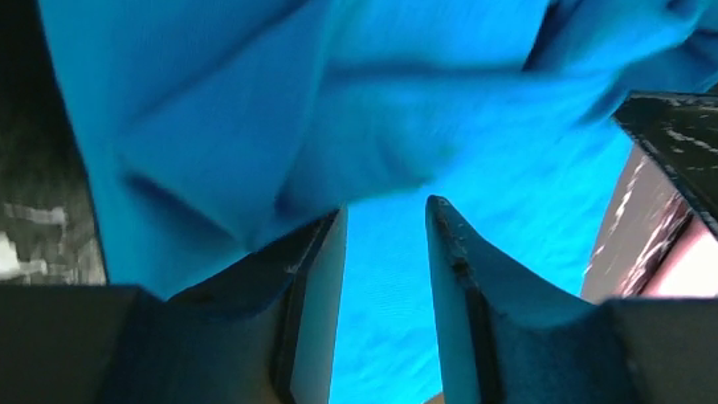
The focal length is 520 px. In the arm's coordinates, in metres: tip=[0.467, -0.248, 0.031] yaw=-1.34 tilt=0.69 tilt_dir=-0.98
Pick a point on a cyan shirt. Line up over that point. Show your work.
Cyan shirt: pixel (364, 68)
Where the gripper would land: (382, 203)
Offset right in the image ≈ -0.004 m
Offset up in the image ≈ 0.045 m
Image right, in the arm's axes = (cos(yaw), sin(yaw)) = (cos(-1.34), sin(-1.34)) = (0.229, -0.973)
Image up, in the arm's axes = (-sin(yaw), cos(yaw)) = (0.973, 0.229)
Move = offset right · image right + offset up · image up = -0.004 · (0.229, -0.973) + 0.045 · (0.973, 0.229) = (0.043, 0.014) m
Goal = tip + move = (0.467, -0.248) + (0.043, 0.014) = (0.510, -0.234) m
Distance to move = √(0.043² + 0.014²) = 0.045 m
Lined up to begin with (within 0.02 m)? 0.045 ≥ 0.02, so no
